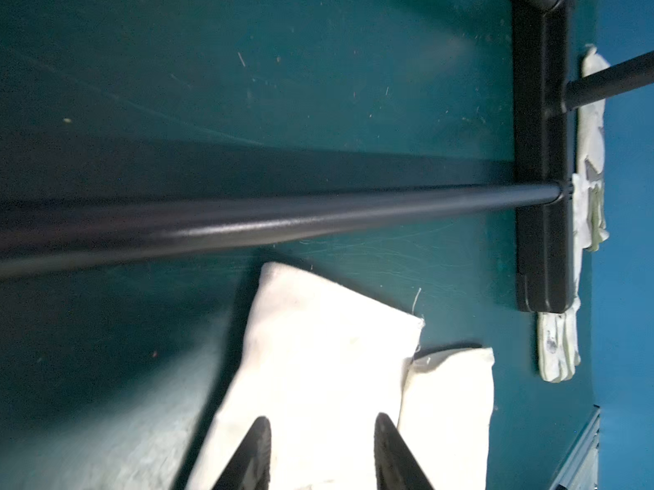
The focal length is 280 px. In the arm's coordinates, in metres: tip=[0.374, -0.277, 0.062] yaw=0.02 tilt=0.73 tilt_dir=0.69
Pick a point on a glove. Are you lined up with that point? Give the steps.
Glove: pixel (316, 337)
Spot straight below the gripper: (264, 370)
Gap right in the image ≈ 0.030 m
Gap up in the image ≈ 0.009 m
Image right, in the arm's axes = (cos(yaw), sin(yaw)) = (cos(0.02), sin(0.02)) = (1.000, 0.020)
Image up, in the arm's axes = (-sin(yaw), cos(yaw)) = (-0.020, 1.000)
Move = gap right × image right + gap up × image up = 0.030 × (1.000, 0.020) + 0.009 × (-0.020, 1.000) = (0.030, 0.010) m
Goal = tip + move = (0.374, -0.277) + (0.030, 0.010) = (0.404, -0.267) m
Length of the move = √(0.030² + 0.010²) = 0.032 m
Lined up (within 0.02 m)? 0.032 ≥ 0.02, so no
